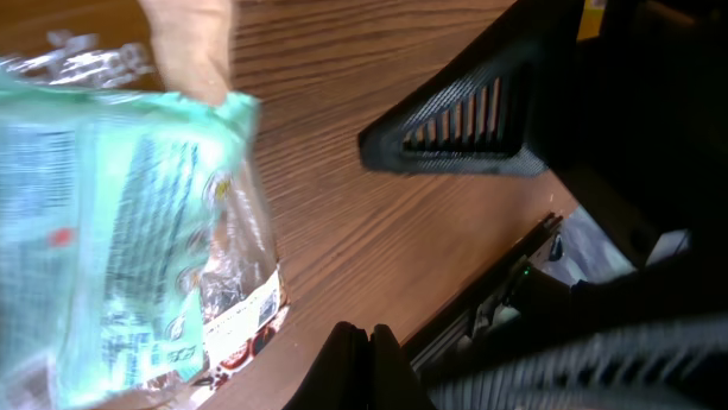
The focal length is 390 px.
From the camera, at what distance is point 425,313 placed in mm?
431

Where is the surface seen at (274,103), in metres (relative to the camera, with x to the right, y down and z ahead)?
(-0.045, -0.051, 0.195)

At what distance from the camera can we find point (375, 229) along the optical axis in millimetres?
300

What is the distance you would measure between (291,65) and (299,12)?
2.5 cm

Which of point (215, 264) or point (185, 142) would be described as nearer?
point (185, 142)

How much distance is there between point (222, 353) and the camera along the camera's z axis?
0.629 ft

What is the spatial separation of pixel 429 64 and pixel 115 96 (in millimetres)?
210

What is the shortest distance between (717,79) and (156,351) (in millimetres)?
186

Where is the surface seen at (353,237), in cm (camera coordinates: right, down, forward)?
(-0.8, 2.4, 28.5)

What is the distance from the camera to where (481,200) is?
1.350 ft

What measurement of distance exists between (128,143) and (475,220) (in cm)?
37.3

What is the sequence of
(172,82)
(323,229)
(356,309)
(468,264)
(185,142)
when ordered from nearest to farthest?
(185,142) < (172,82) < (323,229) < (356,309) < (468,264)

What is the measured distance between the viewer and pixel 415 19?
23.8cm

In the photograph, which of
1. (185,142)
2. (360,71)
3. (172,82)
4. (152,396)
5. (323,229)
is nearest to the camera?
(185,142)

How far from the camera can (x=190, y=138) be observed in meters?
0.111

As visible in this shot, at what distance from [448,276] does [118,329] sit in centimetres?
35.5

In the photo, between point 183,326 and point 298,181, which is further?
point 298,181

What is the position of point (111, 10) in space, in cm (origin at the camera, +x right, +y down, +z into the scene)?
(-7.4, -5.7, 11.1)

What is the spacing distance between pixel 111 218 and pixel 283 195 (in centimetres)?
11.9

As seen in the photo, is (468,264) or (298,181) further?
(468,264)

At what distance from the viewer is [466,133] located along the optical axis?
0.425 ft

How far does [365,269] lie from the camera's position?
1.024ft

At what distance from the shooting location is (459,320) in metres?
0.464
